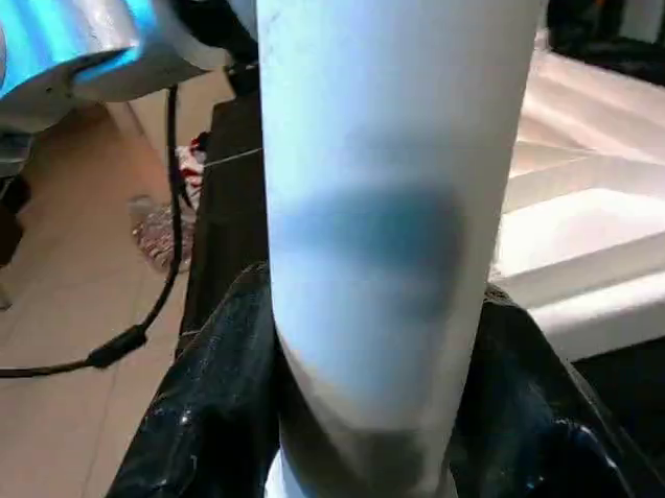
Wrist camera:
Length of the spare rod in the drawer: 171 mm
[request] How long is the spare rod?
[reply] 171 mm
[request] What's the as-the-crow-flies distance from the surface at 330,285 to the leg located at 391,230?
[reply] 0.013 m
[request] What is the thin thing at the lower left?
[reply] a black cable
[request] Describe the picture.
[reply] A smooth white tapered piece stands upright between two dark gripper fingers, with a tiled floor, a black cable and a white ribbed object behind it.
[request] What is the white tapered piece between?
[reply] It is between the two dark gripper fingers.
